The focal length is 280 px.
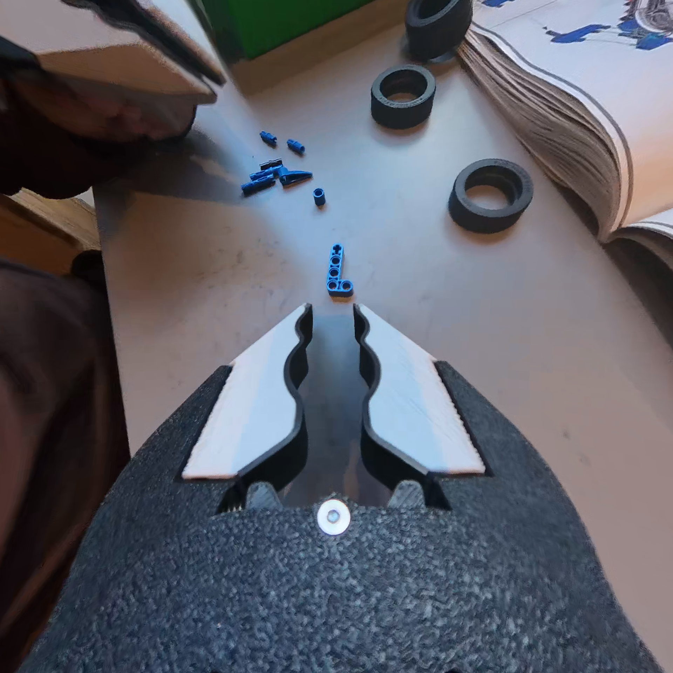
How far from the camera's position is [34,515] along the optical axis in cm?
16.1

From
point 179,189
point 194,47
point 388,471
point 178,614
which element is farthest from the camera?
point 179,189

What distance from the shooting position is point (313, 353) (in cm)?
16.0

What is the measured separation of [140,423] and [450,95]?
0.296 meters

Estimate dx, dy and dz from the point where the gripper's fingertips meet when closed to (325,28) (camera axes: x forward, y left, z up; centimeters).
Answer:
(8.7, 0.9, 24.7)

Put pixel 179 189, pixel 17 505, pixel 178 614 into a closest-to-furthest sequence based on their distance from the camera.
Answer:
1. pixel 178 614
2. pixel 17 505
3. pixel 179 189

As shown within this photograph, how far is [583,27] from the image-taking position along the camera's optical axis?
6.67 inches

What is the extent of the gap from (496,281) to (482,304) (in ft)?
0.055

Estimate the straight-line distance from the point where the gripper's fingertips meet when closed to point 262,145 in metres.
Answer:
0.151

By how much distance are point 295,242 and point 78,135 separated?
181 mm

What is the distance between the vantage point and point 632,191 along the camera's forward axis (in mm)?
138

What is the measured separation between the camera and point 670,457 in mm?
125

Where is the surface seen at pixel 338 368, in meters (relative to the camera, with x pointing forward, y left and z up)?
(0.156, -0.001, -0.018)

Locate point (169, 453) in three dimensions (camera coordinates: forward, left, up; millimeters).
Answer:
(67, 40, -28)

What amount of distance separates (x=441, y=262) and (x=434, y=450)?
0.416 feet

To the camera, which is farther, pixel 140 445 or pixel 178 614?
pixel 140 445

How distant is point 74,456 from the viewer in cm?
18.2

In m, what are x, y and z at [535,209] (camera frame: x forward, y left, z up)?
(0.168, -0.118, 0.076)

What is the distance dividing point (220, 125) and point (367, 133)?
11.8cm

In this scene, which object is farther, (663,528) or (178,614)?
(663,528)

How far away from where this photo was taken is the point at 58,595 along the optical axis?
0.171m

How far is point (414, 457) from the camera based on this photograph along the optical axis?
66 mm

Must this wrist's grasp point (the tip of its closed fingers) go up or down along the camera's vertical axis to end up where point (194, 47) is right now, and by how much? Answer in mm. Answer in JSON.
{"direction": "up", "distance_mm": 88}

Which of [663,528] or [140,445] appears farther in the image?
[140,445]

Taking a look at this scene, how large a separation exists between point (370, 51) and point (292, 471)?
1.001 ft

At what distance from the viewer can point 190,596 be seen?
0.042 meters

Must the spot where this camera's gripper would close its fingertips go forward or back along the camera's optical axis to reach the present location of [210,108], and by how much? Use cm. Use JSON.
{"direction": "forward", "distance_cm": 7.6}
